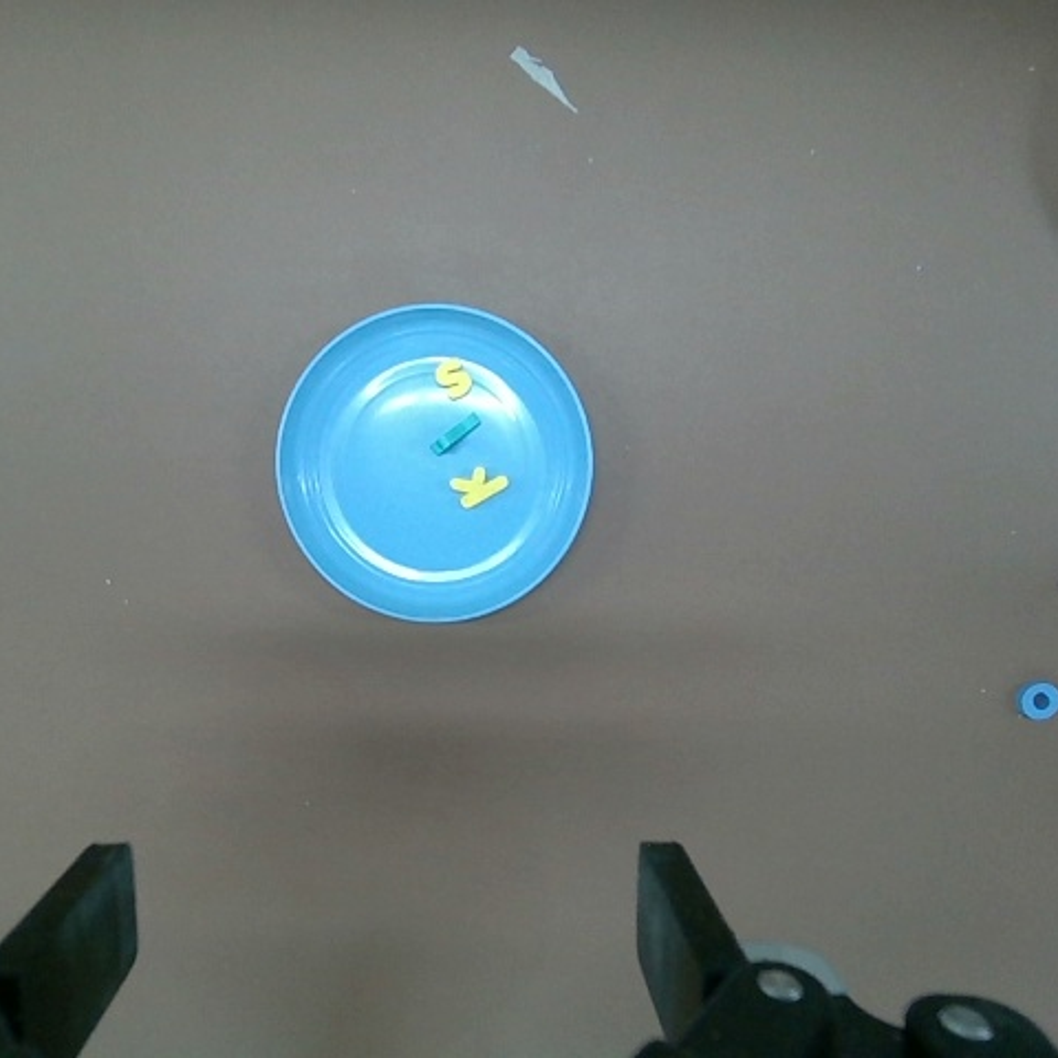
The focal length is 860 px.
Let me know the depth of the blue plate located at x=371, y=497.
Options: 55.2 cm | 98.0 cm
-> 55.2 cm
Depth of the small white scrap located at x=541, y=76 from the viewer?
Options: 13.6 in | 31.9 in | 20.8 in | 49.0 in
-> 20.8 in
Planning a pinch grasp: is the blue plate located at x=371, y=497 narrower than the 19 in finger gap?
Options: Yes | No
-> Yes
